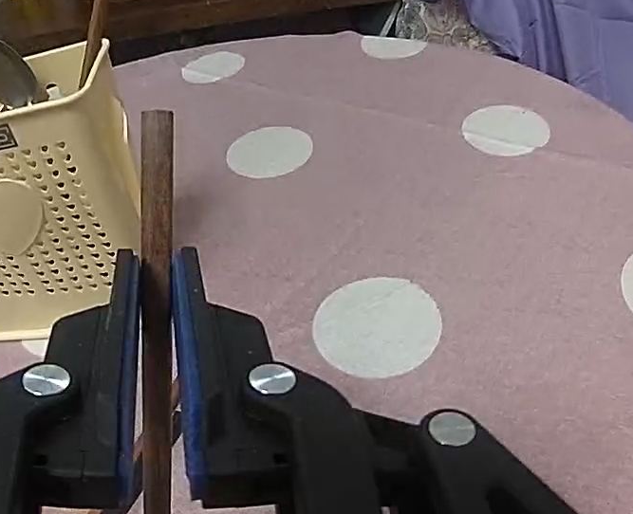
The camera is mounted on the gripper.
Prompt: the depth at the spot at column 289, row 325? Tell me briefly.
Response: The spot at column 289, row 325 is at a depth of 0.325 meters.

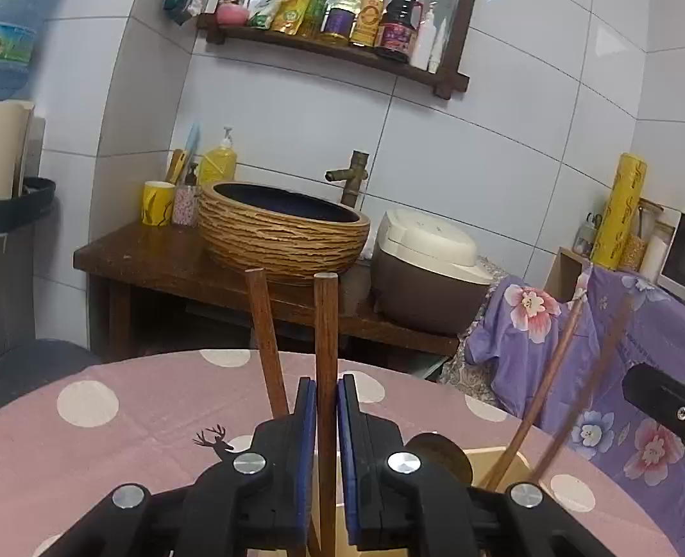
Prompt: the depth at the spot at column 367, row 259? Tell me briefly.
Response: The spot at column 367, row 259 is at a depth of 1.089 meters.

